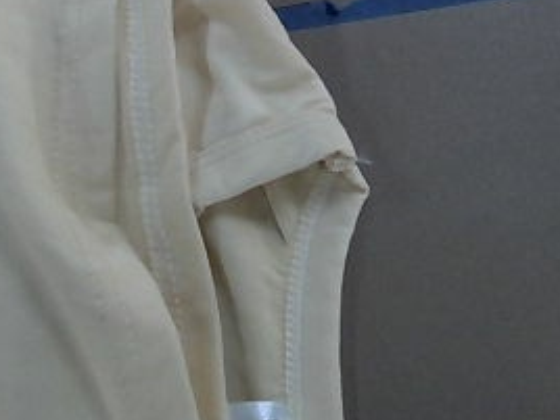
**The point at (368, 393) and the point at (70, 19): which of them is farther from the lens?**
The point at (70, 19) is more distant.

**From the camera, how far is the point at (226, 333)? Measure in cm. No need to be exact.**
Roughly 28 cm from the viewpoint.

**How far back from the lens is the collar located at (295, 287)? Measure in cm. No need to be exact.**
Somewhere near 28 cm.

